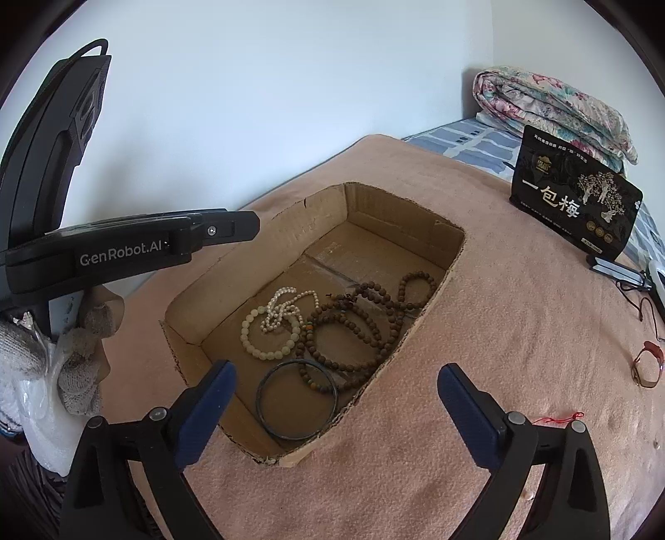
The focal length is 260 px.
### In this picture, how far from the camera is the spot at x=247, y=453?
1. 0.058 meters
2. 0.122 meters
2.

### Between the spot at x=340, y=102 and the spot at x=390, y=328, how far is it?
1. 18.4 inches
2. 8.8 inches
1.

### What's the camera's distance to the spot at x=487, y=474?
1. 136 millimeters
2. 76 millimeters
1.

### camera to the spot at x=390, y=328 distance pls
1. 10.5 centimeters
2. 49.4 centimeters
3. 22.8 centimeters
3.

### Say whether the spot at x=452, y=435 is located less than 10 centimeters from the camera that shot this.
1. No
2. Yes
1.

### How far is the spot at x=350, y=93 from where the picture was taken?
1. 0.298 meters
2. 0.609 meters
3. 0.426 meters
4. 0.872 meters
3.

